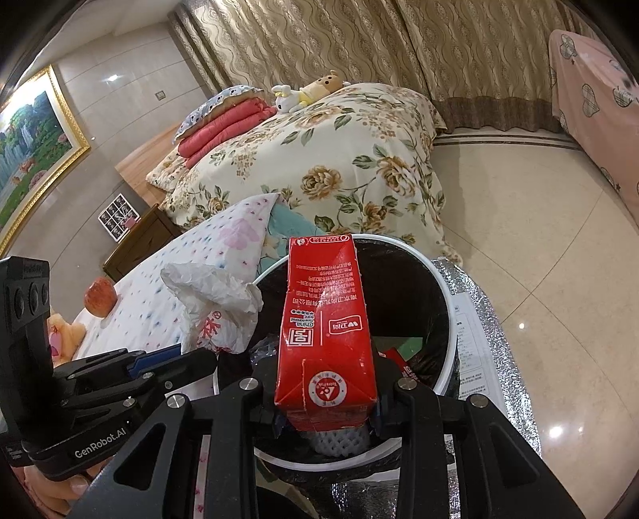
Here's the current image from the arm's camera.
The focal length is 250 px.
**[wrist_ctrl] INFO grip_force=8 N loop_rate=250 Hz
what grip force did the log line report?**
8 N

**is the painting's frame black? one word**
No

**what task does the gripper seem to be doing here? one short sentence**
It seems to be dropping a red carton into a trash bin.

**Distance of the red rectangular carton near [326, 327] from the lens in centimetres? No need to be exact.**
About 8 cm.

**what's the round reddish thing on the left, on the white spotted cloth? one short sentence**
It looks like a red apple.

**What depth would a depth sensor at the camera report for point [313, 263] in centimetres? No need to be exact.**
Point [313, 263] sits about 11 cm away.

